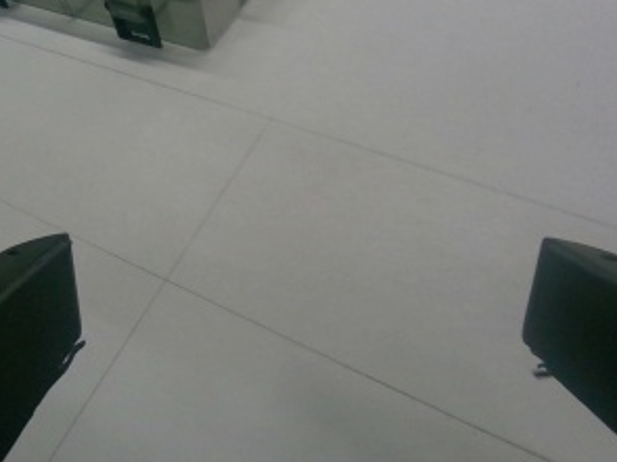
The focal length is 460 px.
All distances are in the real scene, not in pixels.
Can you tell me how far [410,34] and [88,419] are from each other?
9.33 inches

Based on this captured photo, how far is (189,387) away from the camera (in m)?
0.159

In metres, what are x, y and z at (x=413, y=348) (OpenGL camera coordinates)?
(0.037, -0.042, -0.168)

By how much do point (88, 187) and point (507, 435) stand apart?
192 mm

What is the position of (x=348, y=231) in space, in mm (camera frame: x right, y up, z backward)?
(16, 0, -190)

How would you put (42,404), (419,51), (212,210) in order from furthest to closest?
(419,51), (212,210), (42,404)

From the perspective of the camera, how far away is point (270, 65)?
0.779 feet

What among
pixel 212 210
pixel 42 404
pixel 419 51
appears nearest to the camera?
pixel 42 404

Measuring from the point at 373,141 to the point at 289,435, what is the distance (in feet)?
0.430

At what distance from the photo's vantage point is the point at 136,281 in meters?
0.178

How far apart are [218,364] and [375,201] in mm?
93

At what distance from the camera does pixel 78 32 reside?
0.254m

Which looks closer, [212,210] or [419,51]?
[212,210]

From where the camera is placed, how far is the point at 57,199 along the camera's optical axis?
0.646 ft

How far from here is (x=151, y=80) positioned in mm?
233

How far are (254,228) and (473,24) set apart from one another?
0.169 meters

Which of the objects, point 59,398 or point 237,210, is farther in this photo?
point 237,210

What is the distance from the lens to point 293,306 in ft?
0.571

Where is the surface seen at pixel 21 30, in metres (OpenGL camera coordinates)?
(-0.175, 0.123, -0.258)

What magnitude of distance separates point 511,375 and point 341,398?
5.9cm

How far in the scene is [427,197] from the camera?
19.9cm

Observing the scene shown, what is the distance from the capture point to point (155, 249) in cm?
18.5

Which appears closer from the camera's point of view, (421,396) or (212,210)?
(421,396)
